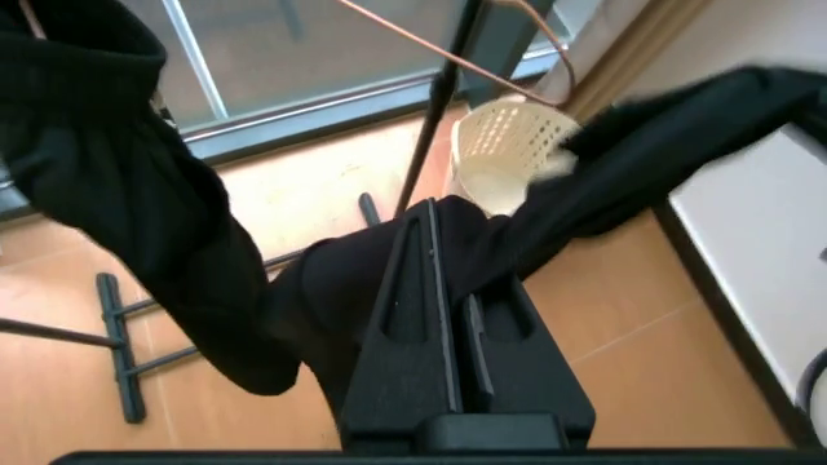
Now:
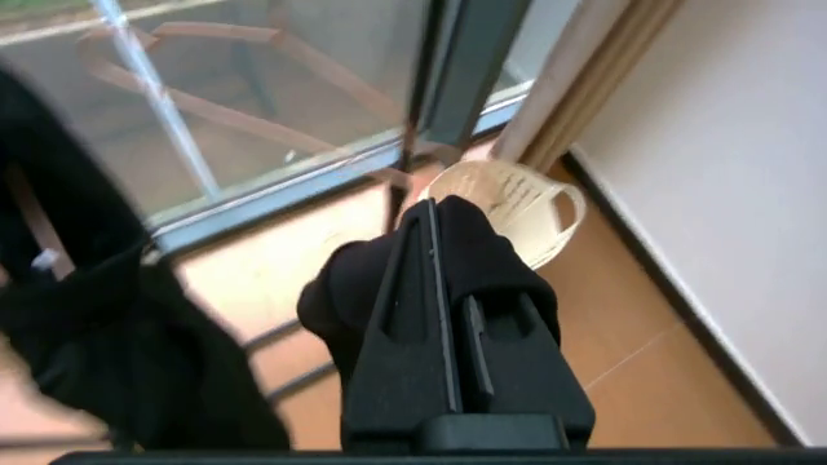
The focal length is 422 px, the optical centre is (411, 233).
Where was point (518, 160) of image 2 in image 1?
[558, 107]
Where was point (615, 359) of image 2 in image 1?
[629, 329]
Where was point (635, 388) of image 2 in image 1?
[645, 359]
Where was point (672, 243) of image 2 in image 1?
[705, 215]
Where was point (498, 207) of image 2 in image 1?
[528, 155]
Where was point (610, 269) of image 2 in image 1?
[634, 237]
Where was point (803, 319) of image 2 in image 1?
out of view
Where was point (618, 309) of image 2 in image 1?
[638, 278]
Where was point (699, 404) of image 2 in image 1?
[709, 383]
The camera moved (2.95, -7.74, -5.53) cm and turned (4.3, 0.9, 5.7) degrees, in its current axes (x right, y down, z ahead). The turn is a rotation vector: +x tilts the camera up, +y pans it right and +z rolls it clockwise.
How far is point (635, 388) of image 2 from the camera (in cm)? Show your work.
Match in image 1: (645, 359)
Lens distortion: small
Corrected for the turn = (645, 359) rotated by (-4.3, -0.9, -5.7) degrees = (655, 369)
Shift in x = 655 - 635 = 20 px
Pixels from centre = 655 - 411 = 244 px
Depth = (focal length * move right - pixels from centre * move ahead) / shift = (422 * 2.95 - 244 * (-5.53)) / 20 = (1244.9 - (-1349.32)) / 20 = 2594.22 / 20 = 129.7 cm
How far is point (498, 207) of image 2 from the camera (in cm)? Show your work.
Match in image 1: (528, 155)
Lens distortion: small
Corrected for the turn = (528, 155) rotated by (-4.3, -0.9, -5.7) degrees = (513, 177)
Shift in y = 177 - 207 = -30 px
Pixels from centre = 177 - 233 = -56 px
Depth = (focal length * move down - pixels from centre * move ahead) / shift = (422 * (-7.74) - (-56) * (-5.53)) / (-30) = (-3266.28 - 309.68) / (-30) = -3575.96 / (-30) = 119.2 cm
